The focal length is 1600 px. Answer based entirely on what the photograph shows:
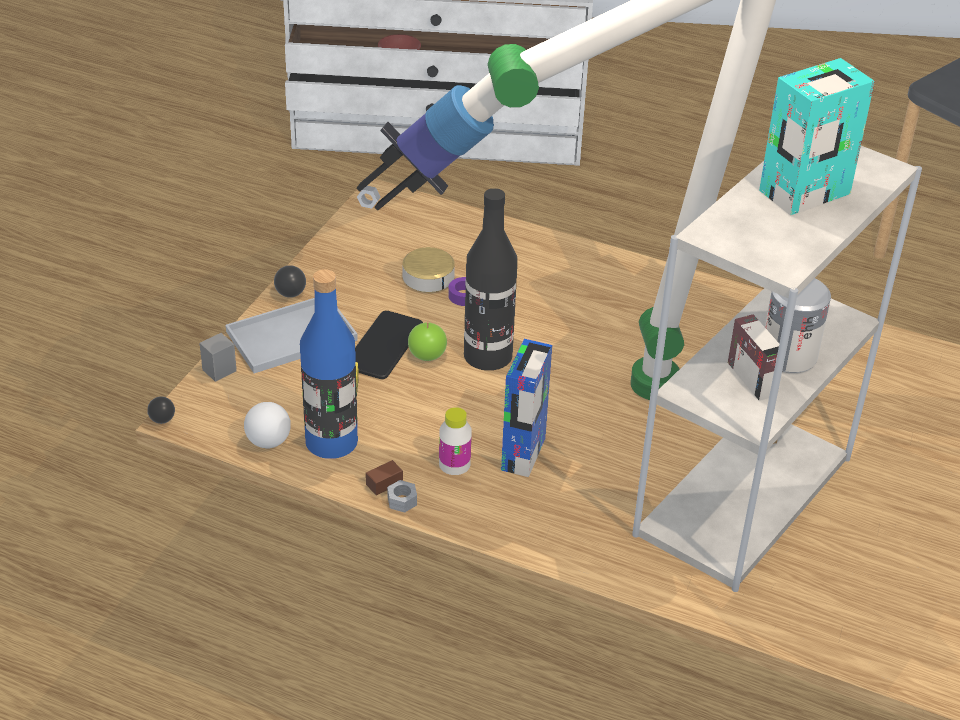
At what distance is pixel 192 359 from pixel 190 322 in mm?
129

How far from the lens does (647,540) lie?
86.34 inches

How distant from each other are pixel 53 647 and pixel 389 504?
3.174 feet

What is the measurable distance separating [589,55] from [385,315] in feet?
2.280

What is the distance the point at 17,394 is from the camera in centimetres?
339.0

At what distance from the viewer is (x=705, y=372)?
81.42 inches

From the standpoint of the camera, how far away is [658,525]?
7.209ft

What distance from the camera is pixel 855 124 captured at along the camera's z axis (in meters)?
1.877

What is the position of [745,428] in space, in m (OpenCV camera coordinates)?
(0.330, 0.085, 1.989)

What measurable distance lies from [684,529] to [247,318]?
0.780 metres

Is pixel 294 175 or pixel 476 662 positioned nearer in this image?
pixel 476 662

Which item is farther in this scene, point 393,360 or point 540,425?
point 393,360

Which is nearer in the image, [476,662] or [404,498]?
[404,498]

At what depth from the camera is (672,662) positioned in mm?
2892

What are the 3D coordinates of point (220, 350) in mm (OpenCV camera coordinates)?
(-388, -14, 2392)

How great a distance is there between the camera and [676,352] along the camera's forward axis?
236.0 cm

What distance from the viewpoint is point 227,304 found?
3.640 m
